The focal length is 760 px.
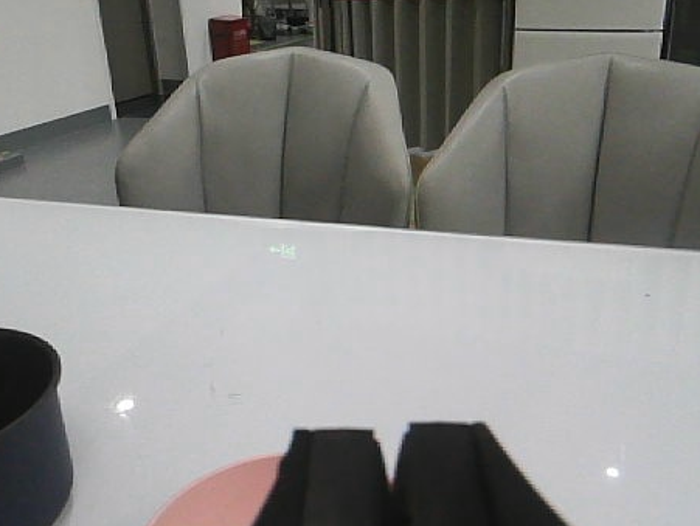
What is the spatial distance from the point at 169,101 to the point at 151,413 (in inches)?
31.43

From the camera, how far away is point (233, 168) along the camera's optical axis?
127.2cm

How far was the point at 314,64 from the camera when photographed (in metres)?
1.259

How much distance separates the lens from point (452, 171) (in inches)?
43.50

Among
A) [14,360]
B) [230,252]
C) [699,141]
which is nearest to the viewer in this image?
[14,360]

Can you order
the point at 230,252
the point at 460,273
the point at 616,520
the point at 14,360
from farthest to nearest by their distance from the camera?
the point at 230,252 → the point at 460,273 → the point at 14,360 → the point at 616,520

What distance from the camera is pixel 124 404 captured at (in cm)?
58.7

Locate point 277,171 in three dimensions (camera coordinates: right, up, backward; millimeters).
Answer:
(-121, 152, -1278)

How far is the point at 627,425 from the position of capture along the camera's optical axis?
533mm

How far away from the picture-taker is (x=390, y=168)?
3.666ft

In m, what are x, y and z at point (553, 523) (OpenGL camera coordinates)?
(0.023, -0.029, -0.085)

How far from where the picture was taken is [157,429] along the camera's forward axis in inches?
21.78

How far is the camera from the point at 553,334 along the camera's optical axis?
663 mm

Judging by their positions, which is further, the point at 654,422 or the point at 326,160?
the point at 326,160

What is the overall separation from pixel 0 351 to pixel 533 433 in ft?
1.202

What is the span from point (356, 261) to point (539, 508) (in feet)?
2.471

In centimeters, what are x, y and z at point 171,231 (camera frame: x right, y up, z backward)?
(-22.1, 3.8, -95.7)

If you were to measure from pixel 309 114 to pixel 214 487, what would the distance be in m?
0.908

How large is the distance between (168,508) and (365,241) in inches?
21.68

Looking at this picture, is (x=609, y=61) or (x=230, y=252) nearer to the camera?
(x=230, y=252)

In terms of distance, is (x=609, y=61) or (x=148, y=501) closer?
(x=148, y=501)

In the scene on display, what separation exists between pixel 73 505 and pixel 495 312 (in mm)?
396

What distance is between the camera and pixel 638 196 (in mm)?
1083
